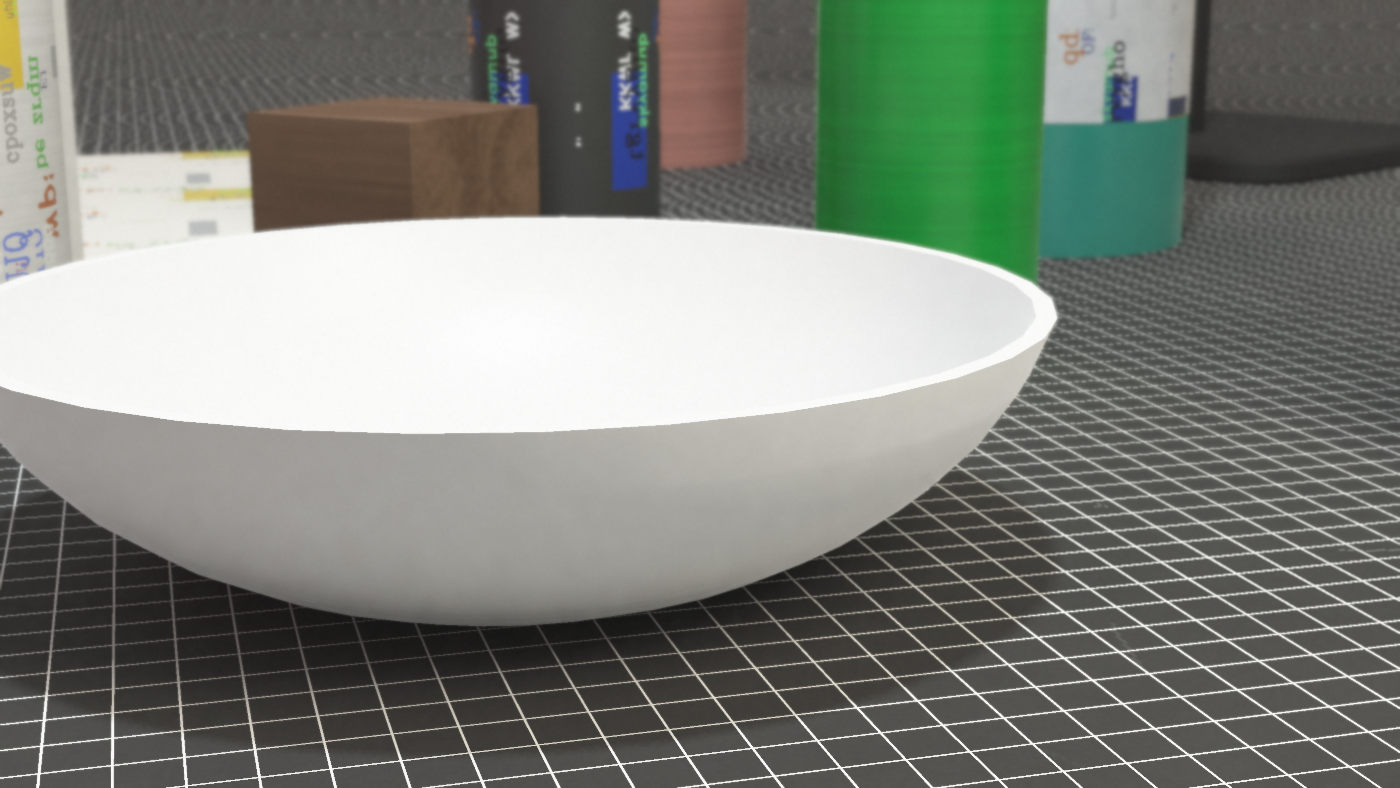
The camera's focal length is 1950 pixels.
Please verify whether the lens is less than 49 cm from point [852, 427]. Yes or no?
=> yes
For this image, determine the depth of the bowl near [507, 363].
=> Depth: 37.1 cm.
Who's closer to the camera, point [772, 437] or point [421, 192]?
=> Point [772, 437] is in front.
